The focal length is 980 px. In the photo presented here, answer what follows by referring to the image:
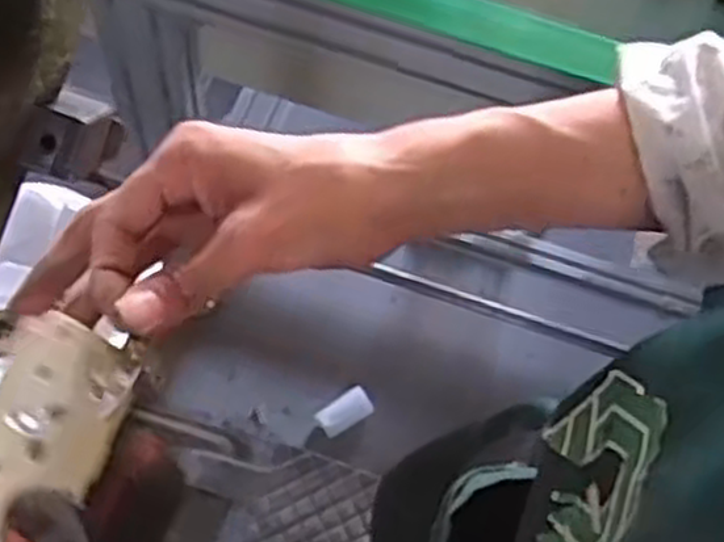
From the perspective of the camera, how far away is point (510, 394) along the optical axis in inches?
55.07

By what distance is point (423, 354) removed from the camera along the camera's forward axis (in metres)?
1.38

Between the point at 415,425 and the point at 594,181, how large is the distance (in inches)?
41.14

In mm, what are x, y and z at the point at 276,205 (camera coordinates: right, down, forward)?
(-31, -24, 349)

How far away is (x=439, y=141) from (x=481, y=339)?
101.7 cm

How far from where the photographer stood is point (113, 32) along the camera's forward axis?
0.90 metres

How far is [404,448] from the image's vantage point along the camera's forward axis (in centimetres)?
142.3

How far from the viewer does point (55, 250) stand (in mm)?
385

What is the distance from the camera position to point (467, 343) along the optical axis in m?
1.37

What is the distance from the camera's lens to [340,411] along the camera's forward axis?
139.5 cm

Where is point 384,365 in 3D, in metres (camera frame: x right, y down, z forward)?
(0.031, 0.132, 1.386)

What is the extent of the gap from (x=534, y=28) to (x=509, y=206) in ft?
1.19

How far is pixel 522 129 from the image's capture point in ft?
1.24

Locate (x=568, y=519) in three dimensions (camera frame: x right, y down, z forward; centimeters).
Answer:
(7.5, 9.0, 36.2)

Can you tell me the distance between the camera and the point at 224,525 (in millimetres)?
1365
